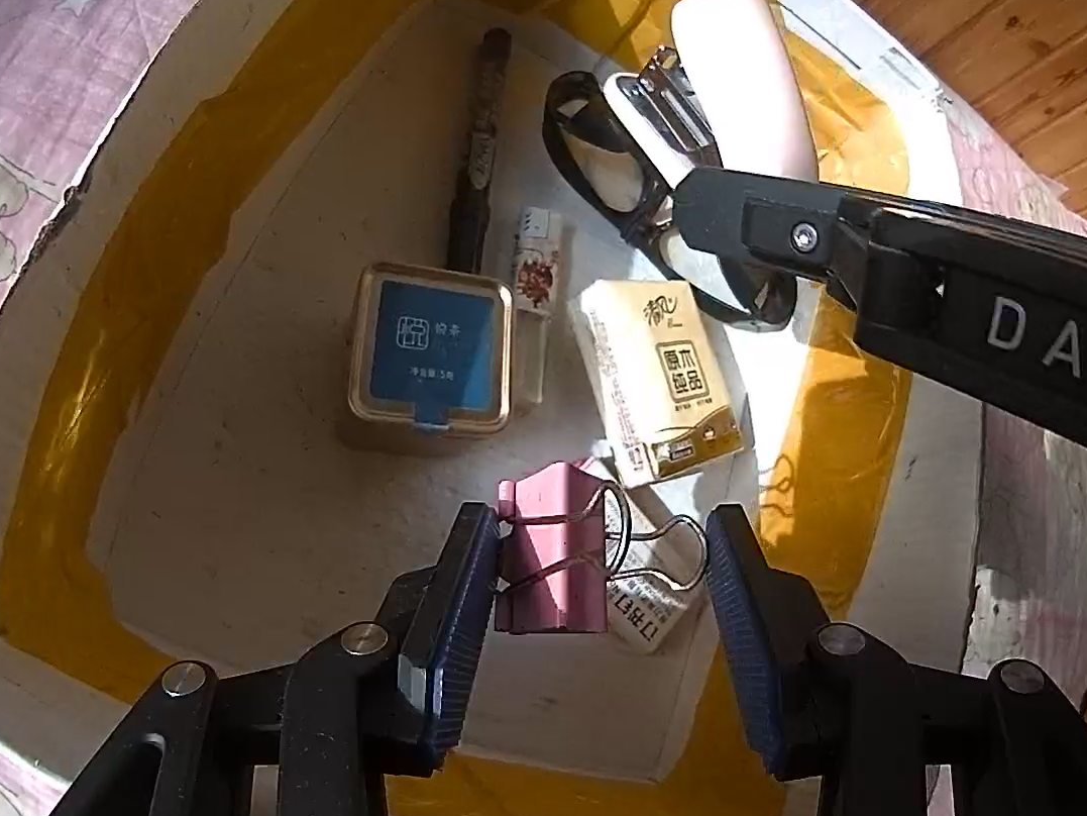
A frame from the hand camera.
If the camera fired its flash, would the pink binder clip catch more of that light than the lighter? Answer in JSON.
=> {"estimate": "yes"}
Once the picture is rotated 180 degrees, which would have the larger top-origin y pixel value, the pink binder clip or the tissue pack? Answer in JSON.
=> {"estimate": "the tissue pack"}
If you set aside whichever of the lighter and the pink binder clip is farther from the camera, is the pink binder clip what remains? Answer in JSON.
=> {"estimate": "yes"}
